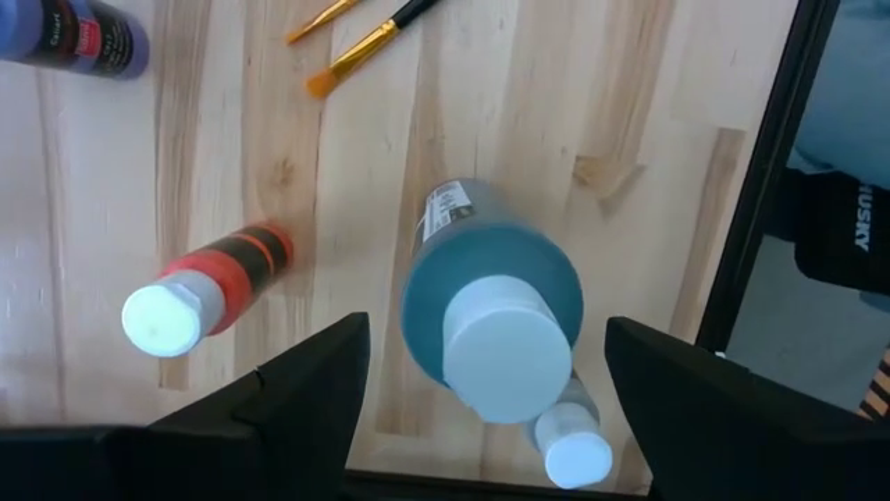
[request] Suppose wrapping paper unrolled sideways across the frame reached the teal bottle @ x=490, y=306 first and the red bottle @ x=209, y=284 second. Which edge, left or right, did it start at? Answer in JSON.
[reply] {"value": "right"}
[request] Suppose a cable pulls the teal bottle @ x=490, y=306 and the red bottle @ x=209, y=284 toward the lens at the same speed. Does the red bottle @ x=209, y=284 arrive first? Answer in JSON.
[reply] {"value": "no"}
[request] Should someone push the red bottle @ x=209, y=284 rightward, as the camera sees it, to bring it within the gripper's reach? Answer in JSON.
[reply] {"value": "yes"}
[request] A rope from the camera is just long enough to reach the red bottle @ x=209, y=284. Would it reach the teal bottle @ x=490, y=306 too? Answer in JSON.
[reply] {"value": "yes"}
